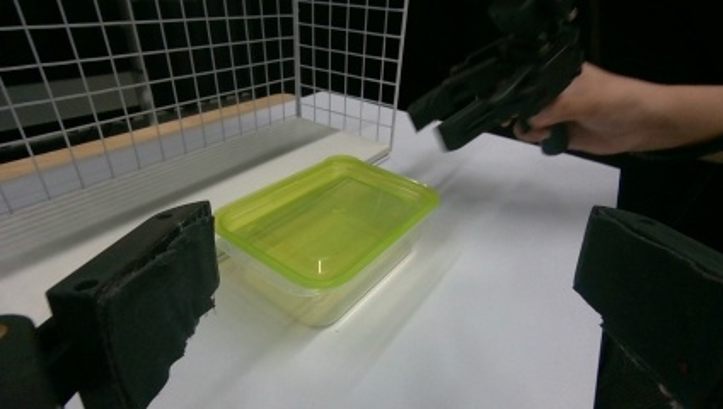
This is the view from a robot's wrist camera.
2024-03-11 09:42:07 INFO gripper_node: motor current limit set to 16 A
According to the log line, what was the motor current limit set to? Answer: 16 A
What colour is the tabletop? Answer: White
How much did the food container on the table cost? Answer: The photo can't show what the container cost.
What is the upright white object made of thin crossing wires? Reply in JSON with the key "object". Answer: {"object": "wire grid panel"}
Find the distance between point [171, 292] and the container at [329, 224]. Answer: Straight line: 21.5 cm.
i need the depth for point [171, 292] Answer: Looks like 7.2 cm.
